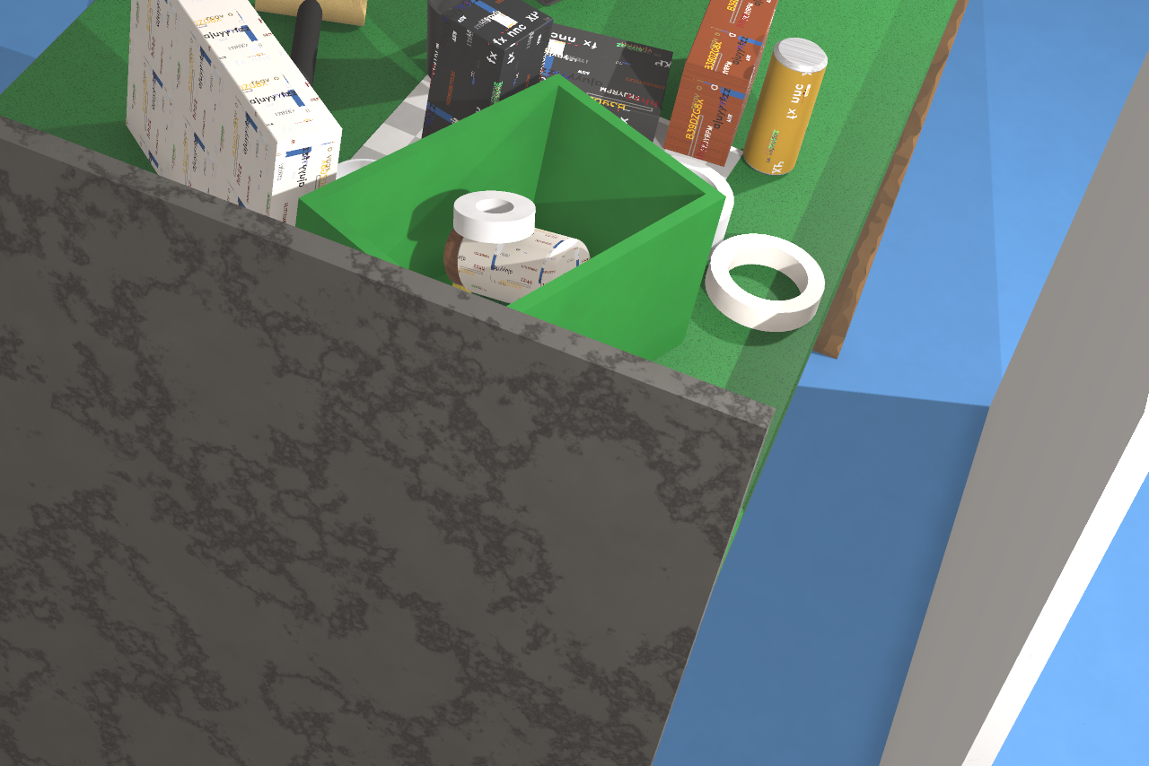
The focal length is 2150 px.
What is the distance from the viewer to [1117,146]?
8.103 feet

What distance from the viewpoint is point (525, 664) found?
1.510 metres

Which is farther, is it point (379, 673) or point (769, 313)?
point (769, 313)

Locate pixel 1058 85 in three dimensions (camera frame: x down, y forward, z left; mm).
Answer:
(-493, 3569, -802)

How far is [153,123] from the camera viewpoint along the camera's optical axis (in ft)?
6.353

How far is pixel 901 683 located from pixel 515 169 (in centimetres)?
98.3

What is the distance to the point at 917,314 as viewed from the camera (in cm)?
308.7

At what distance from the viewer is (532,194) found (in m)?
1.961

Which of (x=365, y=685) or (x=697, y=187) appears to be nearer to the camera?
(x=365, y=685)

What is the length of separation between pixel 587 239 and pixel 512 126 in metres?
0.138

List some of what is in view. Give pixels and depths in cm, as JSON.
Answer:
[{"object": "box", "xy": [226, 106], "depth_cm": 177.2}]

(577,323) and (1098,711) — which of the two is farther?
(1098,711)

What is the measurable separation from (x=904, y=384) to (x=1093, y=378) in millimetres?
1204

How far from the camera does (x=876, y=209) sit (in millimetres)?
2807

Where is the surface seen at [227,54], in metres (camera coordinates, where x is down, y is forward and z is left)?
(-0.270, 1.767, 0.284)

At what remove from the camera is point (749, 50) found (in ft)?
6.824

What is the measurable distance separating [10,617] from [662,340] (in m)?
0.601

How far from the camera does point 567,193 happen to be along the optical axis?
1.932 metres
